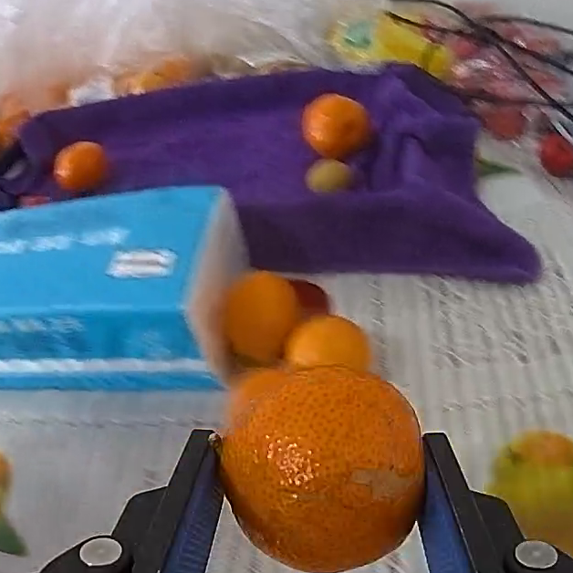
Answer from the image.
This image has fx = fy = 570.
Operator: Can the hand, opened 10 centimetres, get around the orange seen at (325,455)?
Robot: Yes
